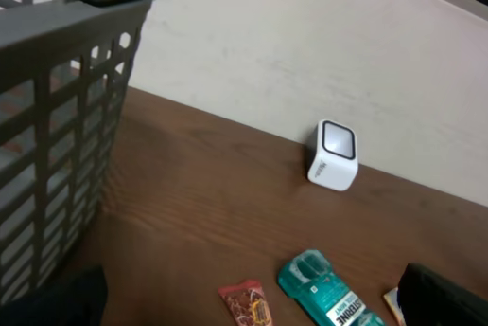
[request] How far do I need to slide sideways to line up with the large grey slatted basket at (39,57) (centimetres)? A rough figure will do. Digits only. Positive means right.
[reply] -8
[request] Tell me the sideways offset of the teal mouthwash bottle at (310,283) relative to the end effector. Report lengths in centimetres. A rough figure will do. Digits only. Count right as positive.
[reply] +7
[request] Is the fingertip distance to the brown snack bar at (243,297) shorter than 20 centimetres?
[reply] no
[request] Please tell me if, in the camera image, the end effector must shift up or down to be aimed at the teal mouthwash bottle at (310,283).
[reply] down
[request] How far past the fingertips, in the pointing direction, is the teal mouthwash bottle at (310,283) (centimetres)? A rough figure will do. Digits only.
[reply] 20
[request] What's the approach distance from the fingertips to the large grey slatted basket at (39,57) (centimetres)? A rough figure will do. Digits only.
[reply] 6
